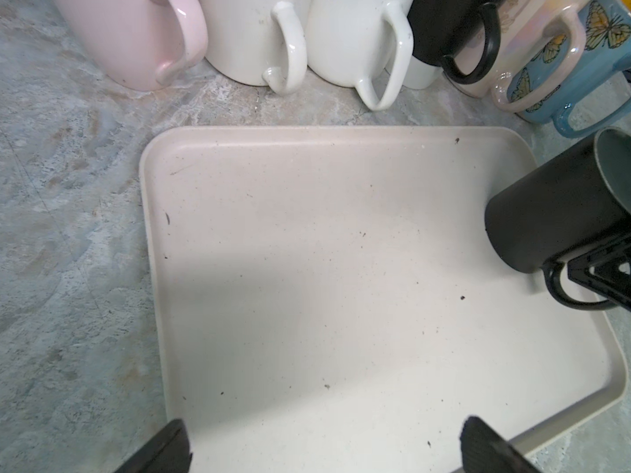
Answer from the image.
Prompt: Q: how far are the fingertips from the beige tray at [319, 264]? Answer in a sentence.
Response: Measured at the fingertips, my distance to the beige tray at [319, 264] is 13.7 centimeters.

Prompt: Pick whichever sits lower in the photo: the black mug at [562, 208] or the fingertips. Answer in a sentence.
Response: In the photo, the fingertips appear lower than the black mug at [562, 208].

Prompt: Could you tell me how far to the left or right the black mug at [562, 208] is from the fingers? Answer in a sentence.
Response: Lining my fingers up with the black mug at [562, 208] takes a sideways move of 18.3 centimeters to the right.

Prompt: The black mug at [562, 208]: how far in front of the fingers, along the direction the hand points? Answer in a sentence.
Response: For the fingertips to be even with the black mug at [562, 208], the arm must advance 15.3 centimeters.

